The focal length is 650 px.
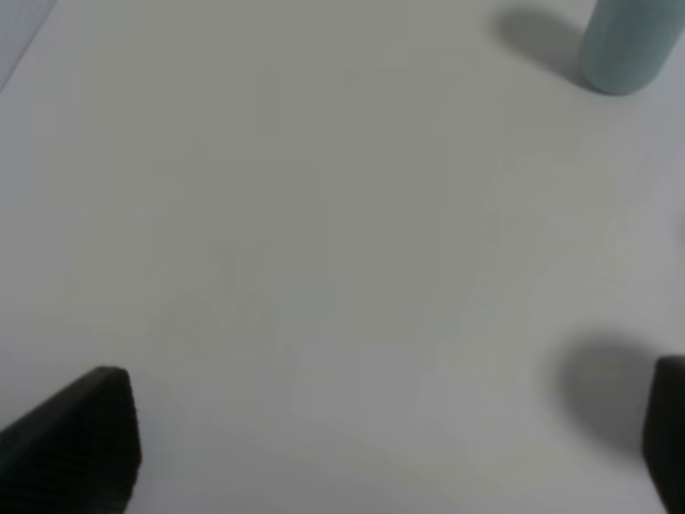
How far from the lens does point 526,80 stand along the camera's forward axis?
409 mm

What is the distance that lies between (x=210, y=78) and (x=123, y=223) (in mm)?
117

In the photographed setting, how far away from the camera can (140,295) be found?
0.356 meters

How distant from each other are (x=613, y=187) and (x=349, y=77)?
6.90 inches

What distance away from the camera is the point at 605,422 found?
30.6 cm

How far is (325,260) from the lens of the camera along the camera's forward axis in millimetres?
360

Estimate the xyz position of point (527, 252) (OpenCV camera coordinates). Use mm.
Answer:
(98, -5, 355)

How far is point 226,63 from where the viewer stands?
435mm

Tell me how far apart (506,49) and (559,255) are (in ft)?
0.491

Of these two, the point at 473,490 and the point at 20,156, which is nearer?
the point at 473,490

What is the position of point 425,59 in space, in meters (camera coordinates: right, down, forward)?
(0.050, -0.130, 0.420)

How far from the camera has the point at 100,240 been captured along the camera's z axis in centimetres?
37.5

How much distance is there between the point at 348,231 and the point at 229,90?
134 mm

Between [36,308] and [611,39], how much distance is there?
0.345 m

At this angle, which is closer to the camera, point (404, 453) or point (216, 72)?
point (404, 453)

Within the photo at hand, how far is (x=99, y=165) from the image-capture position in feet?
1.319

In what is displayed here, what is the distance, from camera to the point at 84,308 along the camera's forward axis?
0.353 meters

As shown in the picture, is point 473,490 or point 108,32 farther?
point 108,32

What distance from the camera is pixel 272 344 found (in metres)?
0.338

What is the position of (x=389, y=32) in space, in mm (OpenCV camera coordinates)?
(27, -152, 435)

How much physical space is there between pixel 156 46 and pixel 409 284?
248 mm
